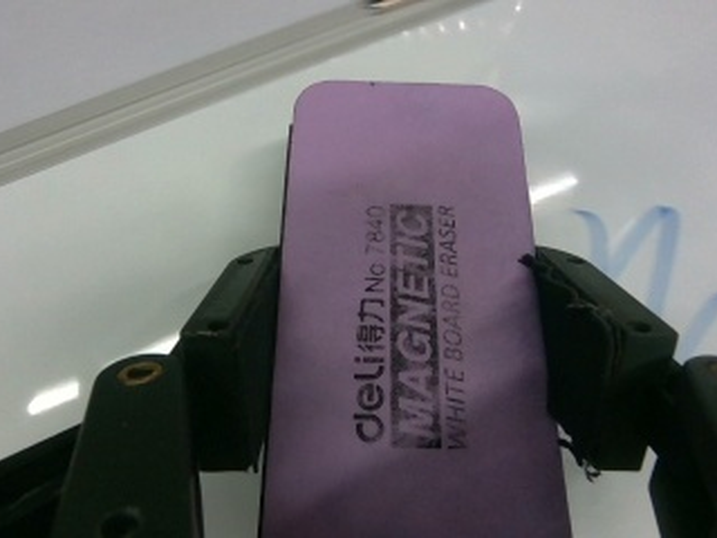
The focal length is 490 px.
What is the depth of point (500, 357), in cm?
8.0
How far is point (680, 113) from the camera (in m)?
0.139
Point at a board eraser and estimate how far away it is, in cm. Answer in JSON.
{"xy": [413, 453], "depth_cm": 7.3}
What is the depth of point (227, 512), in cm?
10.5
